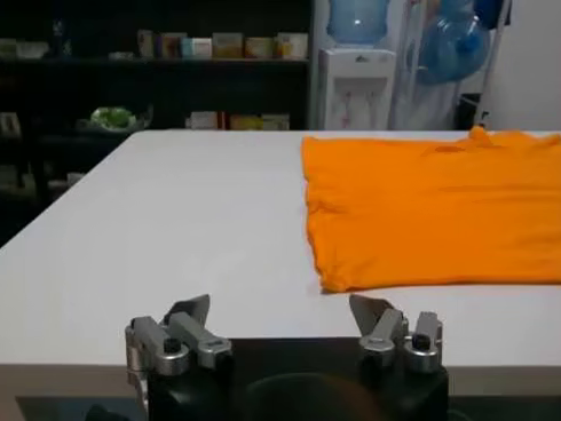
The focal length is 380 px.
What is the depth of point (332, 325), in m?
0.293
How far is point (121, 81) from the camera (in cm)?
200.6
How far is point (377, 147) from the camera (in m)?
0.651
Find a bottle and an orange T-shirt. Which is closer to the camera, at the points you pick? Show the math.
Bottle: at (358, 16), depth ~ 161.0 cm
Orange T-shirt: at (500, 208), depth ~ 45.9 cm
Depths: 45.9 < 161.0
Answer: orange T-shirt
